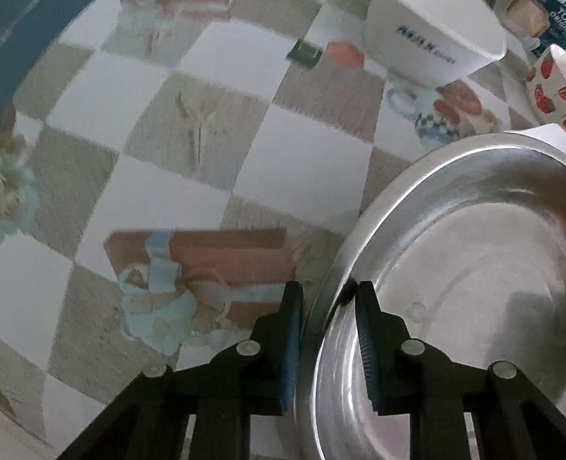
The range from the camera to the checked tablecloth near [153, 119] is 152 mm.
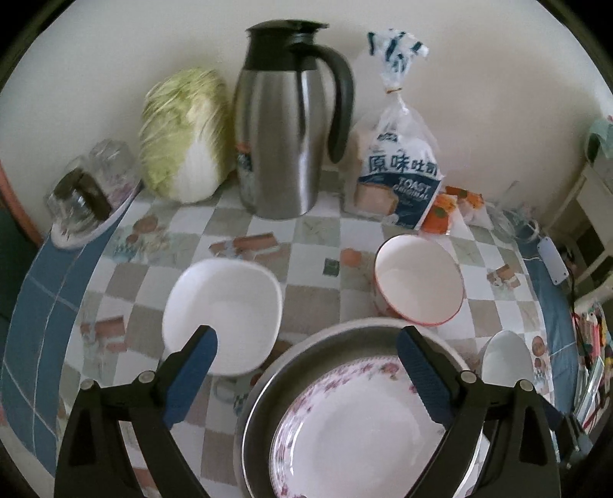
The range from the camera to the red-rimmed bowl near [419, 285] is 276 mm.
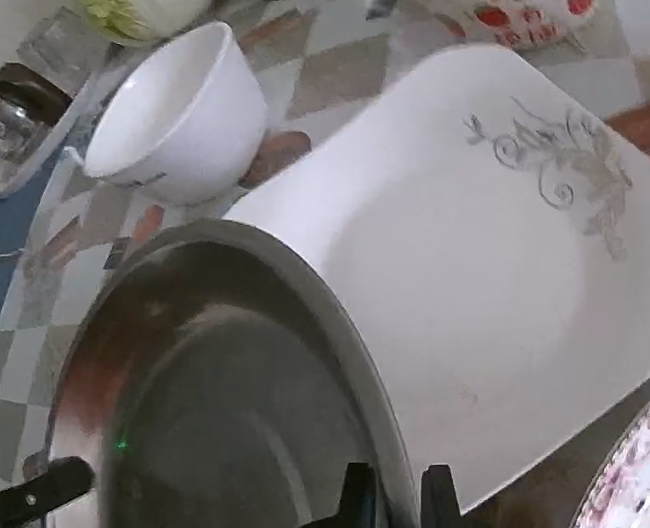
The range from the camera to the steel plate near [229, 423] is 179 mm.
